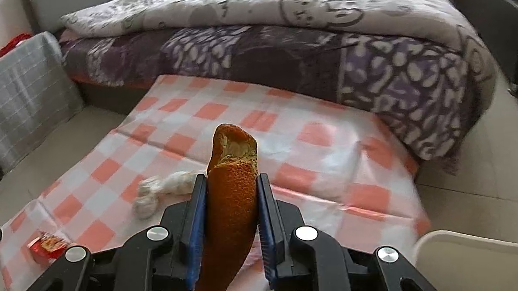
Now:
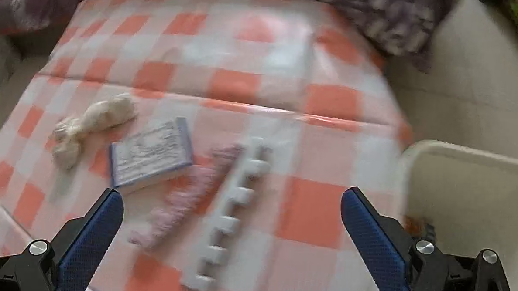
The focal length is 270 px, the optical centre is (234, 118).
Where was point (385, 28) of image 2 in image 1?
[420, 136]
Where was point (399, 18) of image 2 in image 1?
[433, 128]
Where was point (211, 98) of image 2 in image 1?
[276, 186]
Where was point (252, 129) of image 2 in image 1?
[305, 213]
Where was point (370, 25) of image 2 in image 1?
[408, 134]
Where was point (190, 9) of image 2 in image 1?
[263, 108]
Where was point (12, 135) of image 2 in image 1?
[83, 176]
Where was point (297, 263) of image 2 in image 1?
out of view
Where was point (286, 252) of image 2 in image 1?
out of view
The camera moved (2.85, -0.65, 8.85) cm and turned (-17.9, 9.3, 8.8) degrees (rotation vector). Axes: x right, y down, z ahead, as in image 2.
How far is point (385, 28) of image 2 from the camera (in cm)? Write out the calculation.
In image 1: (420, 136)
Lens distortion: too large to triangulate
Estimated depth: about 36.9 cm
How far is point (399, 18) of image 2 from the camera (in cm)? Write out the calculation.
In image 1: (433, 128)
Lens distortion: too large to triangulate
Estimated depth: about 34.4 cm
